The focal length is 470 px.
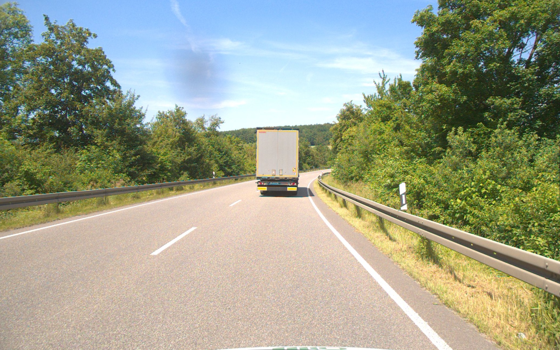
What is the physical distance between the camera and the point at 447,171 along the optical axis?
46.0ft

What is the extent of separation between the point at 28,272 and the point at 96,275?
1.09m

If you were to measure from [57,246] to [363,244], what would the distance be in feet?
20.6

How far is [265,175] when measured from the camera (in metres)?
27.1

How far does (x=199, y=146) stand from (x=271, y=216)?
34711 millimetres

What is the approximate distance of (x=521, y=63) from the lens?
61.1ft

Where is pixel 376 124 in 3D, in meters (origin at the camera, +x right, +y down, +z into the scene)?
(7.18, -3.50, 36.66)

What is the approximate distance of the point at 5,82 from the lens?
1333 inches

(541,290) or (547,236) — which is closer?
(541,290)

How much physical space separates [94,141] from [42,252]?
23616mm

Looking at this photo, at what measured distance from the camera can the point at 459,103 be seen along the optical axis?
56.8 feet

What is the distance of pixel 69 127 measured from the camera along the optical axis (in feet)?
106

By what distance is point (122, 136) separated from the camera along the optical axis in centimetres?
3197

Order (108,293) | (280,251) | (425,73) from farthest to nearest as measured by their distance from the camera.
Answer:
1. (425,73)
2. (280,251)
3. (108,293)

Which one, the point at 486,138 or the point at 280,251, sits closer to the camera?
the point at 280,251

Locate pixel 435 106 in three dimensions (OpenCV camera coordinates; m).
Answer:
(5.47, -2.29, 17.12)

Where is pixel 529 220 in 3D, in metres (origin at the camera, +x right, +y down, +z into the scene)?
(5.25, 0.99, 10.10)

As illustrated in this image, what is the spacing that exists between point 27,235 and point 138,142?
22.6 metres

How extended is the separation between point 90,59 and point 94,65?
0.53 m

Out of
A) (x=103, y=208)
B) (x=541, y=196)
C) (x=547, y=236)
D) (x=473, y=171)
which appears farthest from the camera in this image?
(x=103, y=208)

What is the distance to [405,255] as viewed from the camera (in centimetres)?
846

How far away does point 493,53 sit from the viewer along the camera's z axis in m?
16.3

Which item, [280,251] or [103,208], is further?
[103,208]
